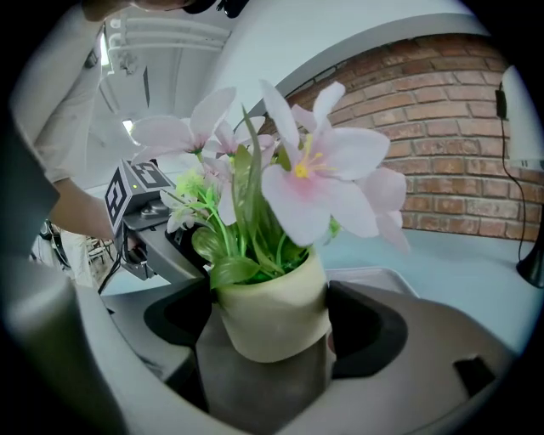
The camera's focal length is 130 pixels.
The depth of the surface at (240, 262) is 6.6 cm.
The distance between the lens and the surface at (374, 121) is 30.8 cm.
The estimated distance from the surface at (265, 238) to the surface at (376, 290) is 6.6 cm.
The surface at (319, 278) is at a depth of 7.0 cm.
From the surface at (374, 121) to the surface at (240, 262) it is 57.1 cm.
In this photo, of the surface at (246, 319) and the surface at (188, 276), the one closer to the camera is the surface at (246, 319).
